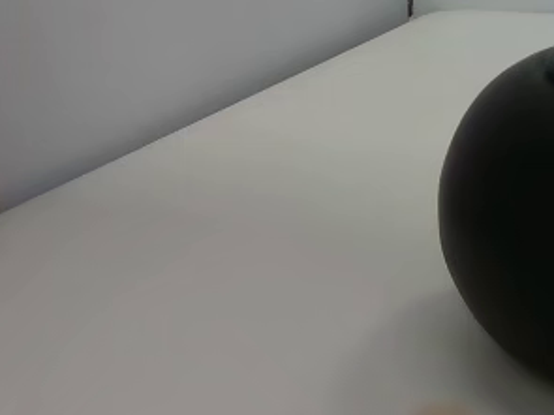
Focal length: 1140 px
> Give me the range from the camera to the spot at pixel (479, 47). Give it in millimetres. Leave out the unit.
706
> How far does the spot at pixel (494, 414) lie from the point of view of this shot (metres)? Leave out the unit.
0.316
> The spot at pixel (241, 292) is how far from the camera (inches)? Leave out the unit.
16.0
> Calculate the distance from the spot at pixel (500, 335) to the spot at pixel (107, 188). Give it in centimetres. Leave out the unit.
25.0
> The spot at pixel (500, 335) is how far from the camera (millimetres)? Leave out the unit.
318
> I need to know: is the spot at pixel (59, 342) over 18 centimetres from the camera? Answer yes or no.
yes
